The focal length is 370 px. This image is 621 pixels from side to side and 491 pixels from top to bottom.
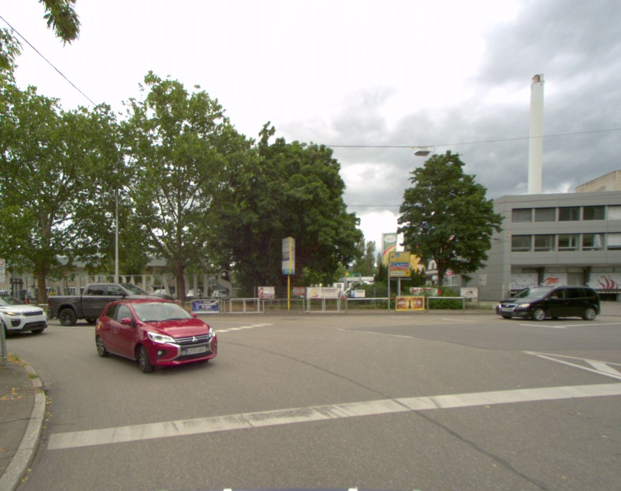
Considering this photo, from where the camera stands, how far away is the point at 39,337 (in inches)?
460

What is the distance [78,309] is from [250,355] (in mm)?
9973

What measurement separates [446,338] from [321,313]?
11.1m

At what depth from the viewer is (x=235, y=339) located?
11.7 metres

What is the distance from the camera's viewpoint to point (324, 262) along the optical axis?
95.4ft

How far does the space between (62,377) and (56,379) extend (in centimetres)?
20

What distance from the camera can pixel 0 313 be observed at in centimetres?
1066

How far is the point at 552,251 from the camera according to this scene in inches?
2019

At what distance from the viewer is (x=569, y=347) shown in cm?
1166

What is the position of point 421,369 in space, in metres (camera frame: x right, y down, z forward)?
(2.19, 2.58, 8.08)

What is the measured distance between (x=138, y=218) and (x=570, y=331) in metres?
23.0

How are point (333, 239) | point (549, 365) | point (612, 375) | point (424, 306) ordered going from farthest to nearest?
1. point (333, 239)
2. point (424, 306)
3. point (549, 365)
4. point (612, 375)

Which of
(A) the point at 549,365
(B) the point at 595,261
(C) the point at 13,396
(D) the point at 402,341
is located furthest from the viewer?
(B) the point at 595,261

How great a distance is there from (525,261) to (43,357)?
2069 inches

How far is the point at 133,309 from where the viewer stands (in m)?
7.63

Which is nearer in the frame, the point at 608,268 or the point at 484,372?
the point at 484,372

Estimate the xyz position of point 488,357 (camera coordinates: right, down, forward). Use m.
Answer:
(4.00, 2.68, 9.50)

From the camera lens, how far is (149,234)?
25.2 metres

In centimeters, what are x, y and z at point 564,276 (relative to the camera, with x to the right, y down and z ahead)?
(3002, 446, 5384)

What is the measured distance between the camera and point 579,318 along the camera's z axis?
1982 centimetres

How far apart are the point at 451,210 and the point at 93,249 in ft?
101

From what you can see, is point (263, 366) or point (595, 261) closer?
point (263, 366)

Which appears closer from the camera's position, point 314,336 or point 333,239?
point 314,336
